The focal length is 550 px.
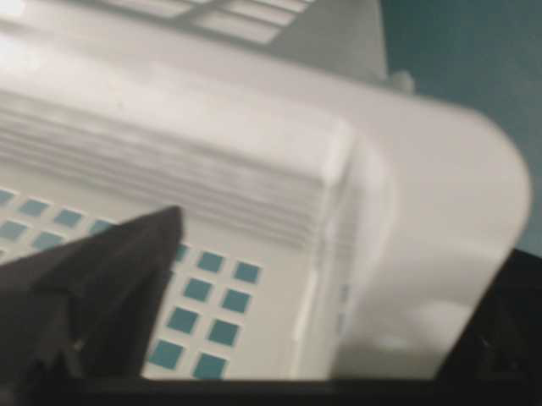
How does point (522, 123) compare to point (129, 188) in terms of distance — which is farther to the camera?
point (129, 188)

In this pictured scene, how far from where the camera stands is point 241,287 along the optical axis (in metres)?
0.223

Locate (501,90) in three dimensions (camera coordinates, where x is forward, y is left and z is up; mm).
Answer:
(178, -76, 39)

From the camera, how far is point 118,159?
225 mm

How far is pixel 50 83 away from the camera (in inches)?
8.37

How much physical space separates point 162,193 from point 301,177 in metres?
0.060

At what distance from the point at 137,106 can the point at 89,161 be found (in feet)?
0.120

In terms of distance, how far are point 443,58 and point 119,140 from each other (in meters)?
0.125

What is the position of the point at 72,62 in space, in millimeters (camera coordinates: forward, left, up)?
(205, 73, 55)

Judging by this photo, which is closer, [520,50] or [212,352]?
[520,50]

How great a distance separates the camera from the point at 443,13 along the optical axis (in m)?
0.169

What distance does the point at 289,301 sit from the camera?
220mm

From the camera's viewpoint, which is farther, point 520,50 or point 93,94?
point 93,94

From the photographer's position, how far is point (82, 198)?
23.6cm

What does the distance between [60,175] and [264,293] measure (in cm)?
10.2

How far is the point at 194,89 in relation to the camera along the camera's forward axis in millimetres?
200

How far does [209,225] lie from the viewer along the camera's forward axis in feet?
0.765

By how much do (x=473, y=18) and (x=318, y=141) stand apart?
65 millimetres

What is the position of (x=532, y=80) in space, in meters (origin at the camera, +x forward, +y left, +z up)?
(0.174, -0.084, 0.041)

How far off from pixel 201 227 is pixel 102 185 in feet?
0.152

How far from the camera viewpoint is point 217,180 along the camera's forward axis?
221 mm
